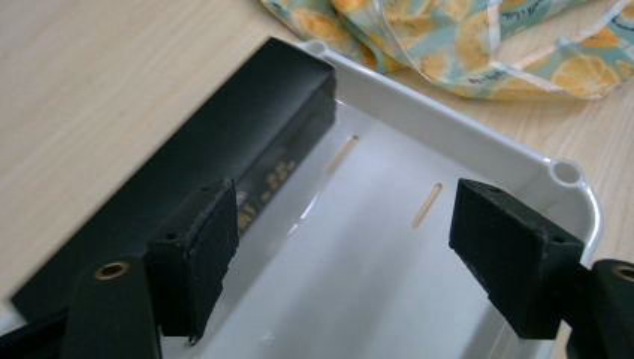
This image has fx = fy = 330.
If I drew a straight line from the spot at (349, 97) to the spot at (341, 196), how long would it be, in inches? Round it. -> Approximately 3 in.
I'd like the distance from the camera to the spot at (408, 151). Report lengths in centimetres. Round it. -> It's 22 cm away.
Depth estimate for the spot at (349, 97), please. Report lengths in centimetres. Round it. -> Its depth is about 23 cm.
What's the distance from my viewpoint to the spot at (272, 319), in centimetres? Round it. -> Its depth is about 18 cm.
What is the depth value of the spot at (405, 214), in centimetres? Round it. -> I'd say 20 cm.
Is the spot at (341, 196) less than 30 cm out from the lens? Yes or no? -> yes
